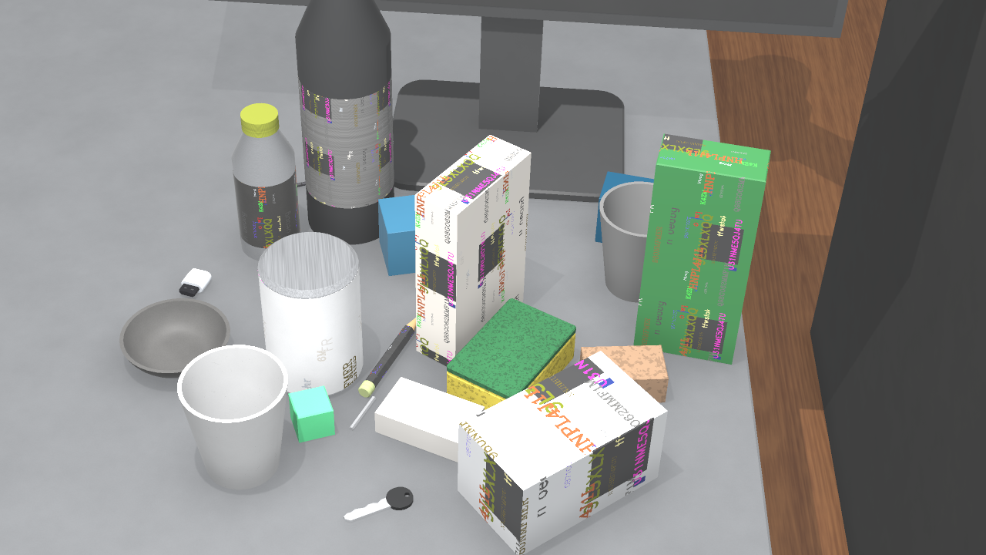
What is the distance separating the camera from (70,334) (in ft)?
3.828

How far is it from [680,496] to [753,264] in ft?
4.471

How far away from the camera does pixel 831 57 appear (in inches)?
112.39

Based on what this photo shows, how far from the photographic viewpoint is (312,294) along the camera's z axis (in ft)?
3.445

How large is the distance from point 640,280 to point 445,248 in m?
0.198

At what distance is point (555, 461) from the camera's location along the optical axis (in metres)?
0.984

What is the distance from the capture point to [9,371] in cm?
113.4

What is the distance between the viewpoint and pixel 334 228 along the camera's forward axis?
4.104 ft

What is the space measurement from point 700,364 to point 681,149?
0.189 metres

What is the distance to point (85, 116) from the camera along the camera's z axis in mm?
1393

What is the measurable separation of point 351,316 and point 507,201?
145 mm

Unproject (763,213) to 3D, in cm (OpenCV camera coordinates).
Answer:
(45.9, -10.9, 247.8)

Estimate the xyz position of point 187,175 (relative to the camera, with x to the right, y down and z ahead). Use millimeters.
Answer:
(-277, -93, 1328)

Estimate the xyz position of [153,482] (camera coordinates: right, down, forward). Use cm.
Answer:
(-24.4, 14.8, 105.3)

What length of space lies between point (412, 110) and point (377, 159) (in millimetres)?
195

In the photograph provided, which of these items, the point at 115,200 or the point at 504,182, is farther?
the point at 115,200

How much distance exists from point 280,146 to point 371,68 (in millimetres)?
100

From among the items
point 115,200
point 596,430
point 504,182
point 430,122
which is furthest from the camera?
point 430,122

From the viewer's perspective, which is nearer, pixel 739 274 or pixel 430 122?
pixel 739 274

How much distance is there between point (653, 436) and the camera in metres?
1.032

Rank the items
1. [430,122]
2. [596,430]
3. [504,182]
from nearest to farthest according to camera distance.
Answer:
[596,430]
[504,182]
[430,122]

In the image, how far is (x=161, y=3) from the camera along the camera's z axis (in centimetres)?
155.3
